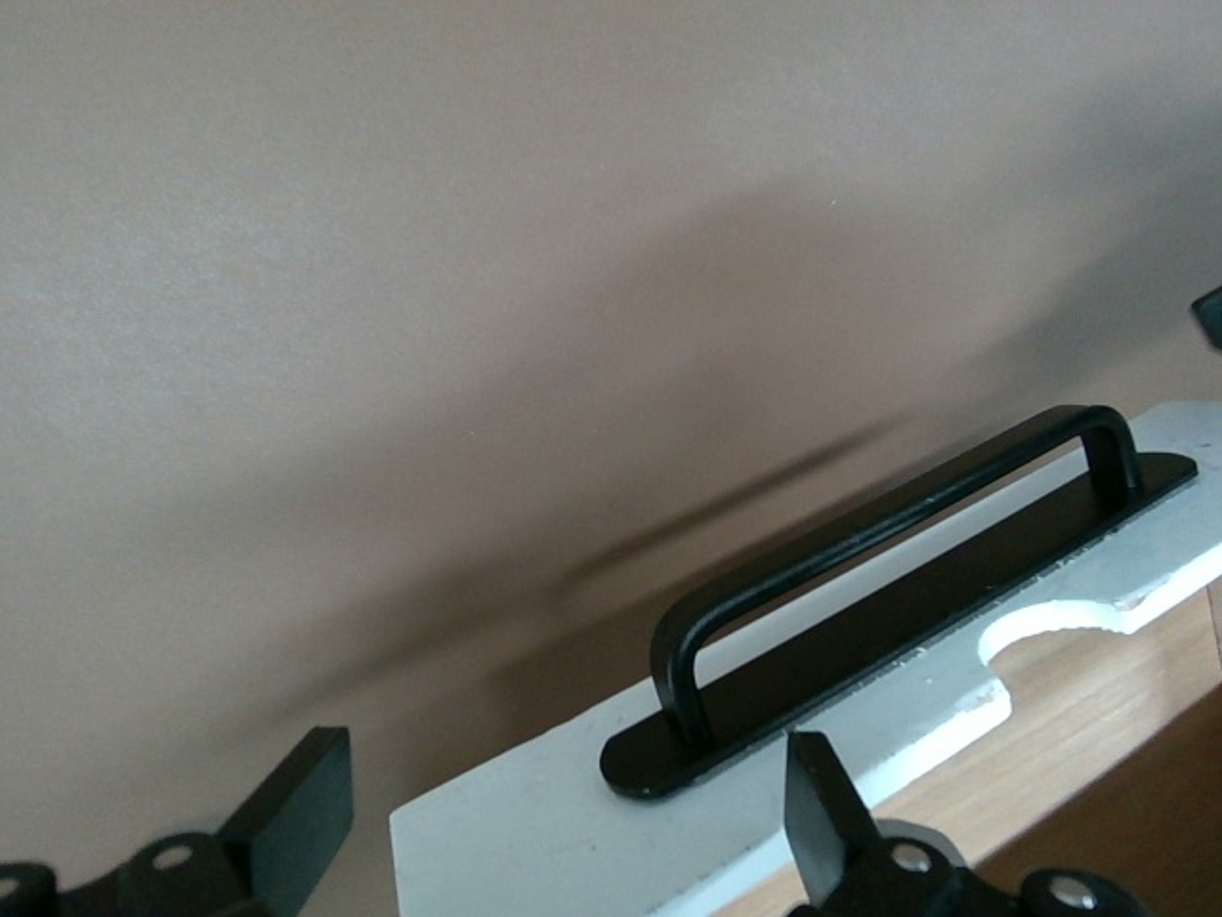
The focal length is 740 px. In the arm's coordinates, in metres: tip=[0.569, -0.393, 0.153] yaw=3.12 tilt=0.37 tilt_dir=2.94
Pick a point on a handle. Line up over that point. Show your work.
Handle: pixel (883, 518)
Spot straight below the gripper: (458, 565)
Gap right in the picture ≈ 0.094 m
Gap up in the picture ≈ 0.040 m
Picture right, in the arm's axes = (cos(yaw), sin(yaw)) = (cos(3.12), sin(3.12)) = (-1.000, 0.022)
Picture up, in the arm's axes = (-sin(yaw), cos(yaw)) = (-0.022, -1.000)
Move = gap right · picture right + gap up · picture up = 0.094 · (-1.000, 0.022) + 0.040 · (-0.022, -1.000) = (-0.095, -0.038) m
Target = tip + move = (0.569, -0.393) + (-0.095, -0.038) = (0.474, -0.431) m
Distance to move = √((-0.095)² + (-0.038)²) = 0.102 m
Lined up before moving (within 0.02 m)? 0.102 ≥ 0.02, so no
